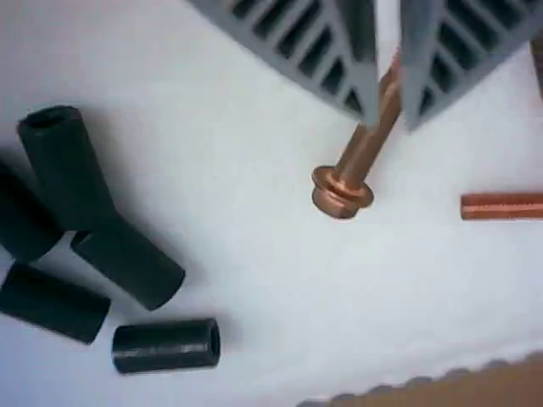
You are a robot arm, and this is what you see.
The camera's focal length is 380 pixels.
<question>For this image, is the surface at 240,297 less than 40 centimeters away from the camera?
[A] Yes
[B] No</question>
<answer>A</answer>
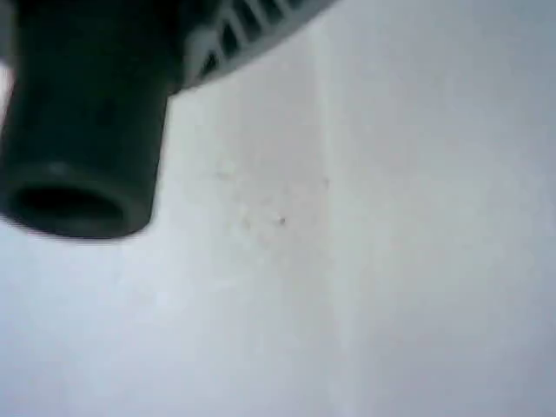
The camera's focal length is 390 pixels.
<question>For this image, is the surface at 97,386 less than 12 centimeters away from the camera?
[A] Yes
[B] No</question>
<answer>B</answer>
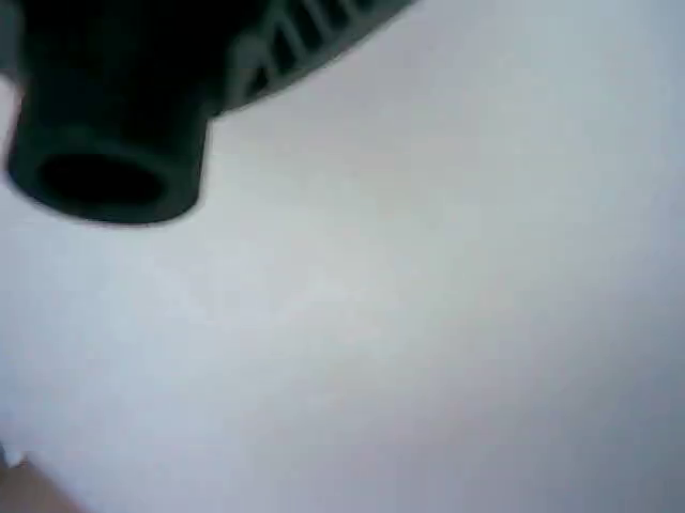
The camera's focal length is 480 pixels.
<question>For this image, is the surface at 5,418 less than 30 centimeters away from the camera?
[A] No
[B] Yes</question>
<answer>B</answer>
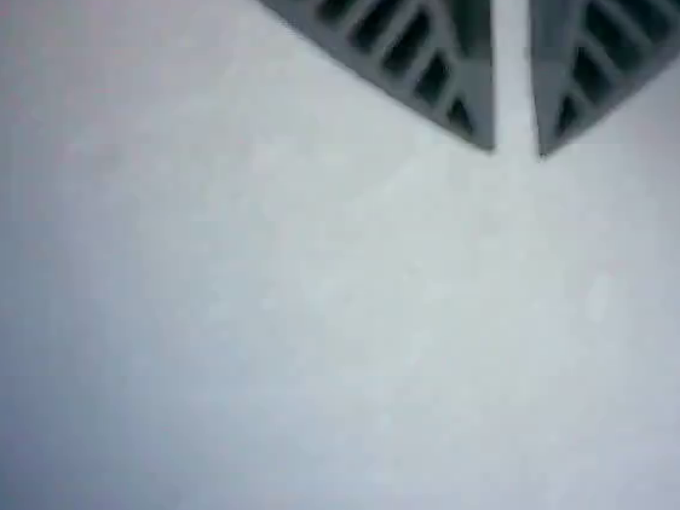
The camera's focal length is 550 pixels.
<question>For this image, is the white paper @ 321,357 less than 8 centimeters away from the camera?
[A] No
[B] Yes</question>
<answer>A</answer>
